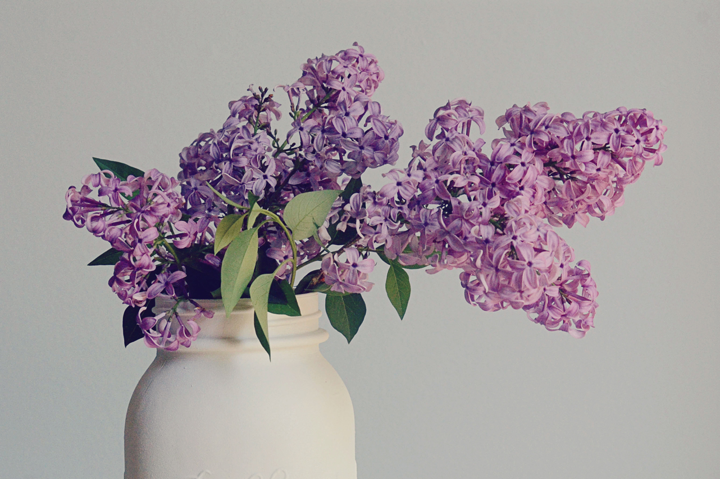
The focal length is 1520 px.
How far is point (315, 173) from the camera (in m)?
0.62
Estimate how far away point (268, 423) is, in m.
0.62
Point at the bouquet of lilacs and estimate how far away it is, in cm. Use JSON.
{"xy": [349, 223], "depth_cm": 61.1}
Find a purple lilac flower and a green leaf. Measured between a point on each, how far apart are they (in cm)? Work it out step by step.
Purple lilac flower: at (481, 218), depth ≈ 57.6 cm
Green leaf: at (238, 267), depth ≈ 58.7 cm
Difference in the image plane ≈ 9.5 cm
Depth difference = 58.7 - 57.6 = 1.1 cm
Distance = √(difference in the image plane² + depth difference²) = √(9.5² + 1.1²) = 9.6 cm
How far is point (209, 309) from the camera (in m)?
0.62
